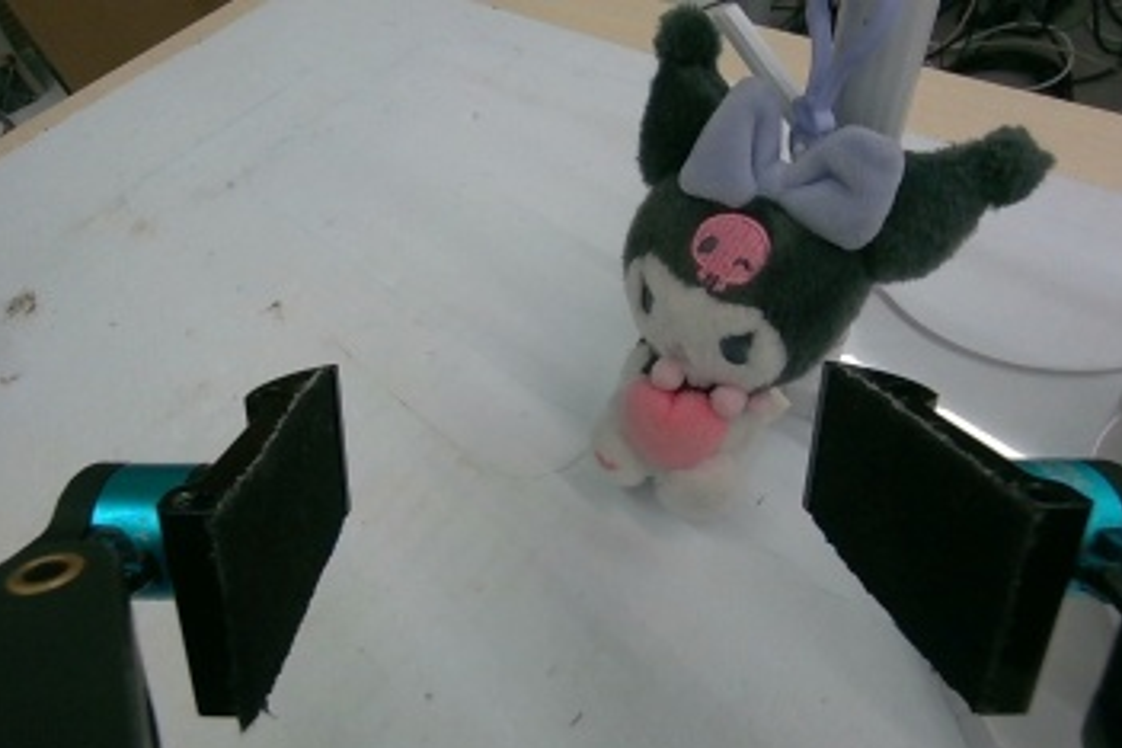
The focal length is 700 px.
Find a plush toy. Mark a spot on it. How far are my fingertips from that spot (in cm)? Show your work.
Where the fingertips would meet: at (559, 423), depth ≈ 11.2 cm
Plush toy: at (771, 234), depth ≈ 16.5 cm
Forward = object depth - fingertip depth = 16.5 - 11.2 = 5.3 cm
Right of the fingertips ≈ 5.5 cm
Down from the fingertips ≈ -4.2 cm
Straight-line distance = √(forward² + right² + down²) = √(5.3² + 5.5² + (-4.2)²) = 8.7 cm
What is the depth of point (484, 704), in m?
0.202
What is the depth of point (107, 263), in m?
0.374
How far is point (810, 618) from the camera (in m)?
0.198
